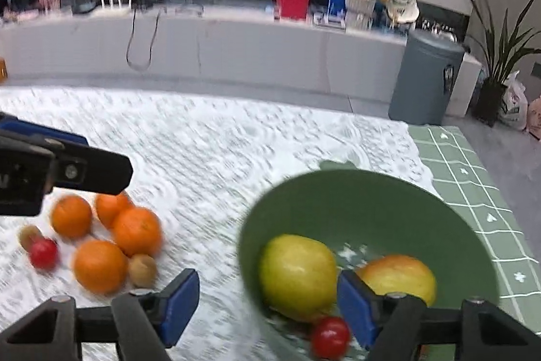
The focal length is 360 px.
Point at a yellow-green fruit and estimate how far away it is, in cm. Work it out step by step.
Position in the image: (297, 267)
Opposite edges: (298, 236), (298, 320)
Size in pixels = 320 - 236 = 84 px
Physical size: about 6.3 cm
Distance = focal length * physical size / size in pixels = 360 * 6.3 / 84 = 27.0 cm
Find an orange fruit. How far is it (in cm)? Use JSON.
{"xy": [100, 265], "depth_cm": 26.8}
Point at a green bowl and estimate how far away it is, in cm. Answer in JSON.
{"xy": [367, 215], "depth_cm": 32.9}
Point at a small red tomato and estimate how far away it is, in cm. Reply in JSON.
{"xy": [329, 337], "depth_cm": 24.6}
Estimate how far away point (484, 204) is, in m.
0.434
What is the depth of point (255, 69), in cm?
158.8
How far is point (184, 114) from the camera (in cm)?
53.6
